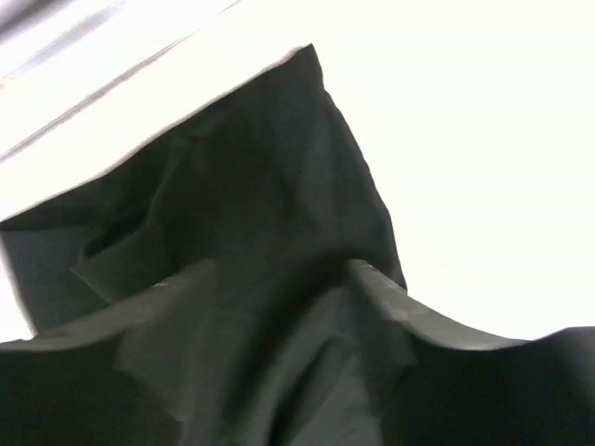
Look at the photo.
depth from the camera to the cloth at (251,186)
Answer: Maybe 17.1 centimeters.
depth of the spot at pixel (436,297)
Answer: Maybe 21.9 centimeters.
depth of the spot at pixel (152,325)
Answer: Maybe 8.7 centimeters.
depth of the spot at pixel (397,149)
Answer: Maybe 19.5 centimeters.
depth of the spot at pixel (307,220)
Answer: Maybe 17.7 centimeters.
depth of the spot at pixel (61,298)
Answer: Maybe 16.9 centimeters.
